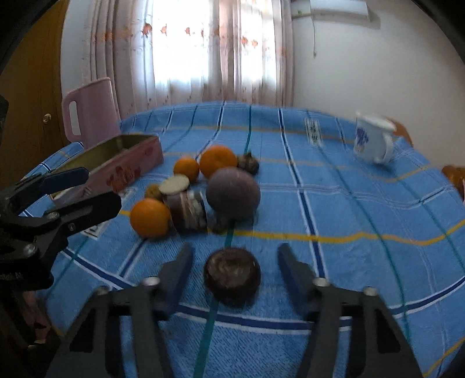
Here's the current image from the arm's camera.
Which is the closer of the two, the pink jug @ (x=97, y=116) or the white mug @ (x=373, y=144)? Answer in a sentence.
Out of the pink jug @ (x=97, y=116) and the white mug @ (x=373, y=144), closest to the camera is the white mug.
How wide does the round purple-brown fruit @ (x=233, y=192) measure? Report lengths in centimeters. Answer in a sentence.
The real-world width of the round purple-brown fruit @ (x=233, y=192) is close to 4.8 centimetres.
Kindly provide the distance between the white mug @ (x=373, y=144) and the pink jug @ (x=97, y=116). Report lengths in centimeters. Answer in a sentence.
The estimated distance from the pink jug @ (x=97, y=116) to the white mug @ (x=373, y=144) is 70.6 centimetres.
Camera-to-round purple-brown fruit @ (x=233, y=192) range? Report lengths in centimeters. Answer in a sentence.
The camera sees the round purple-brown fruit @ (x=233, y=192) at a depth of 14.9 centimetres.
